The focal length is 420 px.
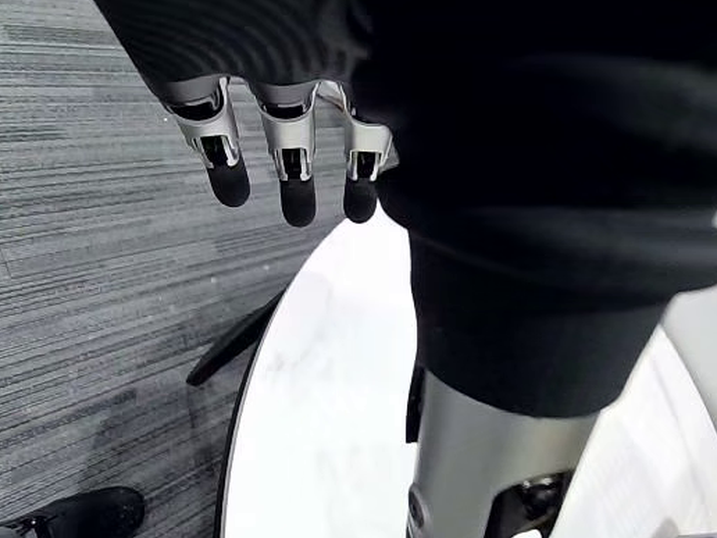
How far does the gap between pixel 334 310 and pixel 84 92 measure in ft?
2.345

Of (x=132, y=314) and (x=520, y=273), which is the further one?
(x=132, y=314)

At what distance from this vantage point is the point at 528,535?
6.6 cm

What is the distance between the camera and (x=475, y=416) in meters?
0.061

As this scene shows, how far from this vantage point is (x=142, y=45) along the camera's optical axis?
3.56 inches

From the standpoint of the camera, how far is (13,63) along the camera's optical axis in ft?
2.322

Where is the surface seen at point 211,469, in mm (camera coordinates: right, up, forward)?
(-216, -297, 633)

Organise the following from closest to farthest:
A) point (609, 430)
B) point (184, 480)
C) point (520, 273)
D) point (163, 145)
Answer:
point (520, 273) < point (609, 430) < point (184, 480) < point (163, 145)

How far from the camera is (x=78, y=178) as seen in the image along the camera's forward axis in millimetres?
687

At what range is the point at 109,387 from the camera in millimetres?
612

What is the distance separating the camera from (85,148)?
27.84 inches

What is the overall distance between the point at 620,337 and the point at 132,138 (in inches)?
32.81

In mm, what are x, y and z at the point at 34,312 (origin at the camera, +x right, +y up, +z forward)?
(-449, -60, 607)

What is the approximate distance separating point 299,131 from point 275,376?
0.483 ft

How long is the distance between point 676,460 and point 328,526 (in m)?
0.436

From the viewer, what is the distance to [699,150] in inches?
2.18

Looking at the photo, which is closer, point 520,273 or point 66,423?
point 520,273

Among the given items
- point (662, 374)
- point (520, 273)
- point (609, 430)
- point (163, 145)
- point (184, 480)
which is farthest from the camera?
point (163, 145)

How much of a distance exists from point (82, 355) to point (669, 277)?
71.2cm

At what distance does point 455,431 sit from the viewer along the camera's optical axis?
63 millimetres

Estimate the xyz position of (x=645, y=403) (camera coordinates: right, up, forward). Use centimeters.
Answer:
(32.4, -15.2, 45.9)

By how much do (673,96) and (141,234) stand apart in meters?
0.749

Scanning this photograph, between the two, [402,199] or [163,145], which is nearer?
[402,199]
